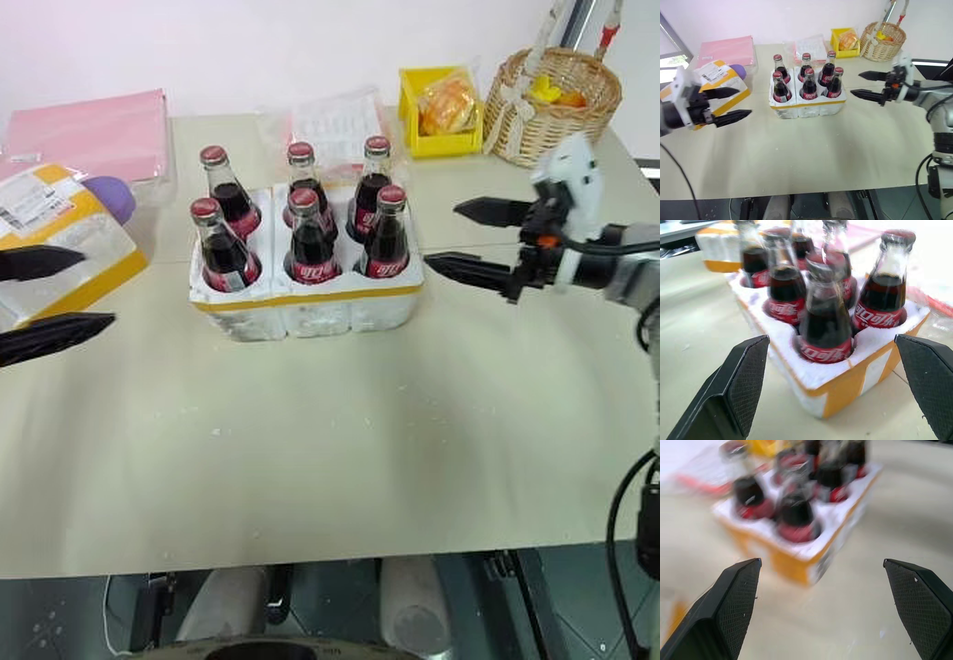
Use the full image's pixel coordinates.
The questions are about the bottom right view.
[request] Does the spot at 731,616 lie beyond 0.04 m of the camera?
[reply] Yes
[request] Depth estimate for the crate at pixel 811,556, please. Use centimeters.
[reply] 21.2
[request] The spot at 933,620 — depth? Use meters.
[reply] 0.063
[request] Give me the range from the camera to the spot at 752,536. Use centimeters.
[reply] 24.2
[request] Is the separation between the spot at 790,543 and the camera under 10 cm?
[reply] No
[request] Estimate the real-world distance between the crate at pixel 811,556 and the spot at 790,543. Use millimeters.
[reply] 31
